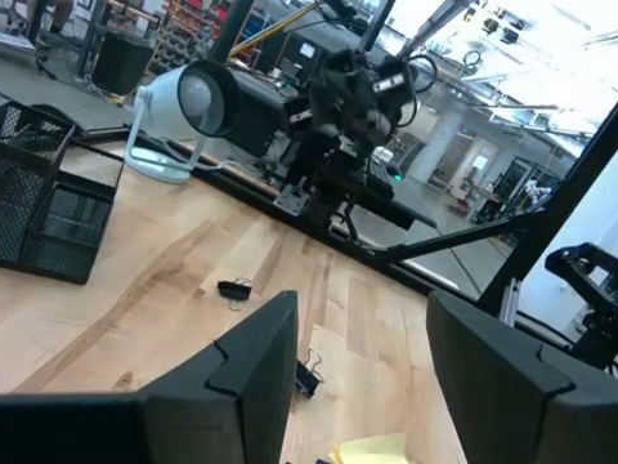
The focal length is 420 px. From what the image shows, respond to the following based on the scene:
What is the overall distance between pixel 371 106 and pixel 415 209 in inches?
24.94

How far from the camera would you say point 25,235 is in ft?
1.17

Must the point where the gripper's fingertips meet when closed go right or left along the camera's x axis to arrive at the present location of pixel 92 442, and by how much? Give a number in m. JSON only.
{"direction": "left", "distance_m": 0.033}

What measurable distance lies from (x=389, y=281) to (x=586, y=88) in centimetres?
452.1

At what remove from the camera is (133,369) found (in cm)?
30.2

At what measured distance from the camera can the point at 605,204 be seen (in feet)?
11.00

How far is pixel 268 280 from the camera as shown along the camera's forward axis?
0.53 meters

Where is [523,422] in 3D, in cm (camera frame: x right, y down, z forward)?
(3.3, 3.0, 6.3)

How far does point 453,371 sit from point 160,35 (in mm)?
4785

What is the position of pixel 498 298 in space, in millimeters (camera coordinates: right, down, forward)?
(351, 122, 752)

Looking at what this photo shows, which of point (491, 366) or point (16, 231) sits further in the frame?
point (16, 231)

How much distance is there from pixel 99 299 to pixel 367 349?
0.29 meters

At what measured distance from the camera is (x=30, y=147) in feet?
1.66

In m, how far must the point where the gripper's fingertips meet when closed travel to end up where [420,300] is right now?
0.64

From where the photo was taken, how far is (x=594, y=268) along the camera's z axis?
2.365 ft

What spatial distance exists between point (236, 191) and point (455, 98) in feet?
13.67

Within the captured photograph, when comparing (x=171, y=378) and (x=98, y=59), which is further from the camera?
(x=98, y=59)

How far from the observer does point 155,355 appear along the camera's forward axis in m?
0.33

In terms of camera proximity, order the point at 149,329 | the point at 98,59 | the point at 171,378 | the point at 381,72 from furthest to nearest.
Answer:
1. the point at 98,59
2. the point at 381,72
3. the point at 149,329
4. the point at 171,378

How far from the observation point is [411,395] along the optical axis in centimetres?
44.4

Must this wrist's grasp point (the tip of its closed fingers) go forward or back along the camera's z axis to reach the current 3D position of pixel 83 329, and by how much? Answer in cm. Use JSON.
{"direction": "forward", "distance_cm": 20.4}

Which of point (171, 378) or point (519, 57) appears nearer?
point (171, 378)

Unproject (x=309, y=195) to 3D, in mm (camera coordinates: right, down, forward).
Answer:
(2, -70, 797)

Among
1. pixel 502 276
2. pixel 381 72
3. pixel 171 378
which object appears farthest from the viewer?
pixel 502 276

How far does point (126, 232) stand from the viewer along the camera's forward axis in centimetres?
46.6

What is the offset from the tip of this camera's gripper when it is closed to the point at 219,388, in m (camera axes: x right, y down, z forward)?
(-0.027, 0.002, -0.050)

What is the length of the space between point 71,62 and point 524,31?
438.9 centimetres
